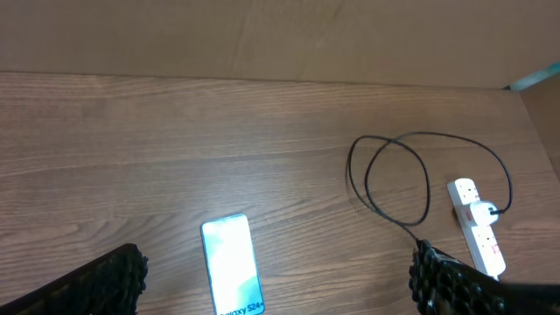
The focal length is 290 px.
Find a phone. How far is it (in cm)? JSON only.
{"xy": [238, 298], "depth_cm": 44.0}
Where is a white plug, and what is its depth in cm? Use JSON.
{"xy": [473, 210], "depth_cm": 59.0}
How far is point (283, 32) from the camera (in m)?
0.480
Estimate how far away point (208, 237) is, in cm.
45.5
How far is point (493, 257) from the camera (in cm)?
59.9
